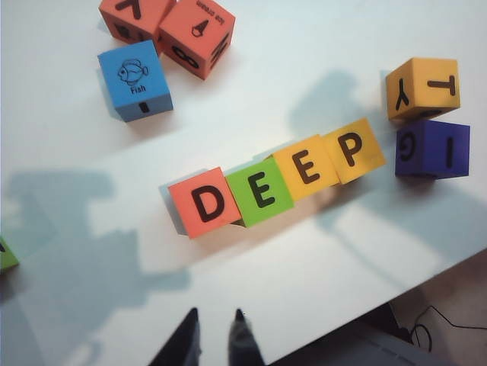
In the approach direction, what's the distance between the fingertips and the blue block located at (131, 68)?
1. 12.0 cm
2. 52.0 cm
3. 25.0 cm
3.

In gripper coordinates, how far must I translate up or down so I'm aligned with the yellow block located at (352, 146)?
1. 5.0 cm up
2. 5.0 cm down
2.

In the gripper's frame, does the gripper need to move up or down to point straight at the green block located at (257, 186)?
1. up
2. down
2.

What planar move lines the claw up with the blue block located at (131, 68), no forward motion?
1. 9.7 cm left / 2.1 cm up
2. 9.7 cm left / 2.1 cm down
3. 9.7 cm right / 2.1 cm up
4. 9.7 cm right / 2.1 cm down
1.

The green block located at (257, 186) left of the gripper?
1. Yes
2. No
2.

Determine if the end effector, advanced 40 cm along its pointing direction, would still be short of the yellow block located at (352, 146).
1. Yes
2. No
2.

